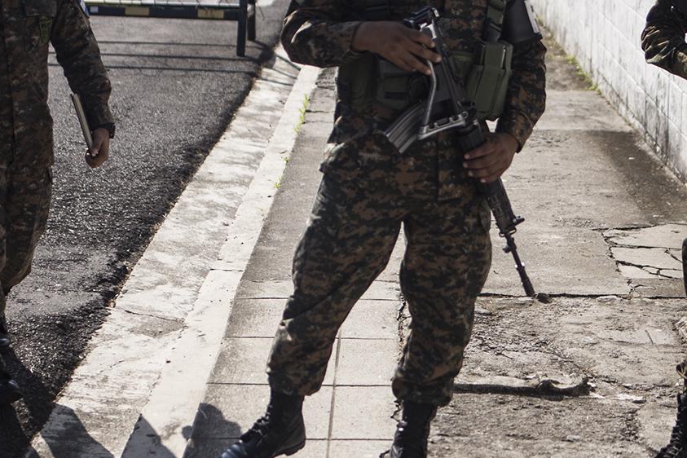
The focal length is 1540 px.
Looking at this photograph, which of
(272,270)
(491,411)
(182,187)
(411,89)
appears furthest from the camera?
(182,187)

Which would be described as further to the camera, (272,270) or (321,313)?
(272,270)

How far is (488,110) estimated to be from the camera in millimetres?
4089

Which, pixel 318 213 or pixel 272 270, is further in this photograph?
pixel 272 270

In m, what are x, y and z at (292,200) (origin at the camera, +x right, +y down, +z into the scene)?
(-0.26, -0.15, 8.16)

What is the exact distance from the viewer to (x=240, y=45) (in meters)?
13.9

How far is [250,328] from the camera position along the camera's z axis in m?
5.86

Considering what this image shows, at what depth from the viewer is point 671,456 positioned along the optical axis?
425 cm

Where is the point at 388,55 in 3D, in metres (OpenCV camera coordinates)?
(0.12, -0.44, 3.95)

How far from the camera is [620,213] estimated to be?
305 inches

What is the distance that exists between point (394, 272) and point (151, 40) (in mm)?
8546

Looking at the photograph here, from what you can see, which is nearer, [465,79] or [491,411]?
[465,79]

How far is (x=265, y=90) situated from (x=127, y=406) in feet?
23.4

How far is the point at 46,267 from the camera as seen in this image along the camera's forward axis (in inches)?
269

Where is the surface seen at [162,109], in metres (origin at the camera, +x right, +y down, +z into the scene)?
(-1.26, -0.84, 10.98)

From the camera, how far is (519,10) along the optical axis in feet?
13.7

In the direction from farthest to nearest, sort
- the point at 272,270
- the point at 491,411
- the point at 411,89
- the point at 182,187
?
the point at 182,187 > the point at 272,270 > the point at 491,411 > the point at 411,89

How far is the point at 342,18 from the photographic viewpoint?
4177mm

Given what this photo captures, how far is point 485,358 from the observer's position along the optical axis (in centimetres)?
544

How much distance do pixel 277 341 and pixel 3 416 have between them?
119 centimetres

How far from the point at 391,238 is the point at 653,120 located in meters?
5.31

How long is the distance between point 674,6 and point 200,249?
3.71 meters

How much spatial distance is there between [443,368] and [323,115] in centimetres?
680
